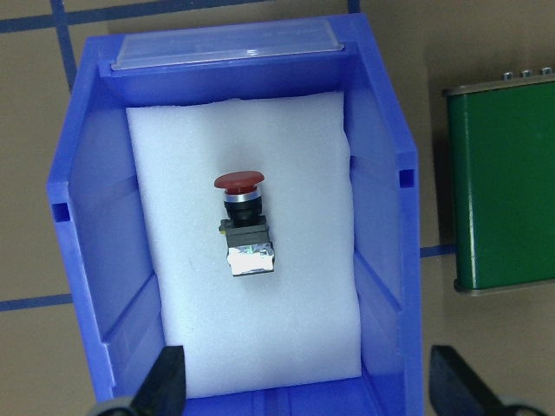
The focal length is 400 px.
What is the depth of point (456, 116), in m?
0.304
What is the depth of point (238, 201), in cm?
30.0
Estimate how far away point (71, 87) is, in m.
0.310
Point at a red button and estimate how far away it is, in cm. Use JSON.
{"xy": [241, 182], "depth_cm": 29.6}
